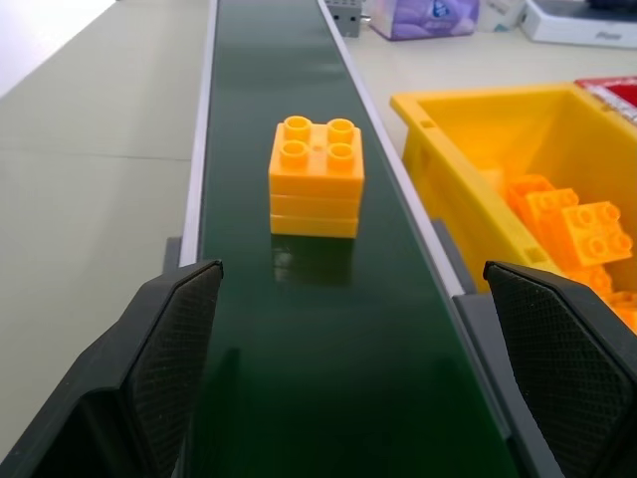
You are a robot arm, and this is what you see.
In terms of distance to the camera, which is greater: the yellow-orange block @ <316, 177> or point <569, 384>? Write 'missing' for anything that's not in the picture.

The yellow-orange block @ <316, 177>.

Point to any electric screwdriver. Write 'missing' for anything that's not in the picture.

missing

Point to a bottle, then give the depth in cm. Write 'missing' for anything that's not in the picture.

missing

